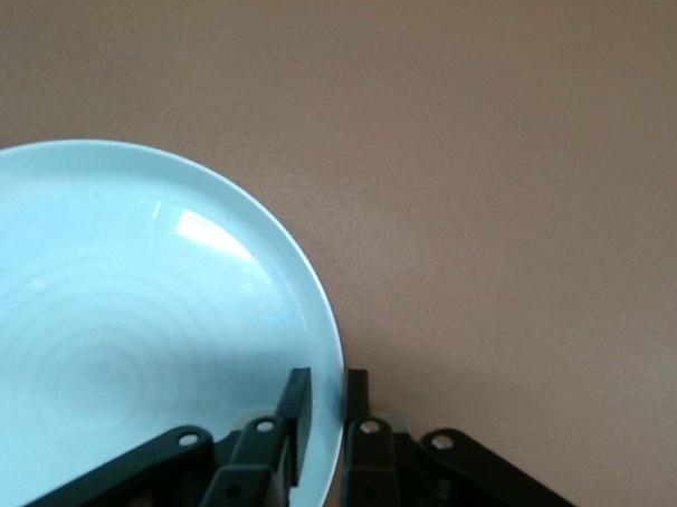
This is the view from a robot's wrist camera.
Would the plate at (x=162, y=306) remain out ahead of the end effector after it moves 0.7 in forward? no
For the fingers to point straight at the plate, how much horizontal and vertical travel is needed (inches)? Reply in plain English. 2.6 in left and 1.3 in up, roughly.
